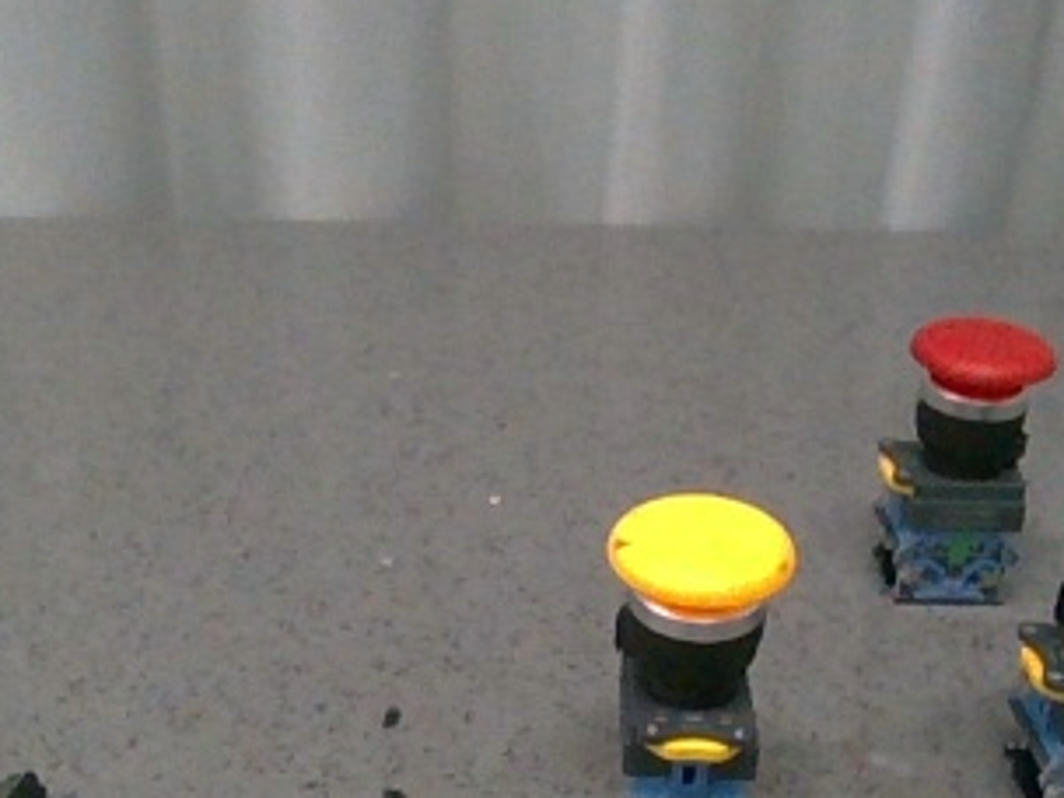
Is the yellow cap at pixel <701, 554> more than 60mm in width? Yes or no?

no

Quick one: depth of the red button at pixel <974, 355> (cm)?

37.1

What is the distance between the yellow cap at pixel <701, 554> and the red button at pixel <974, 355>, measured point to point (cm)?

12.9

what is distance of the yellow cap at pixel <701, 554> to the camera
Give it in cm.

28.8

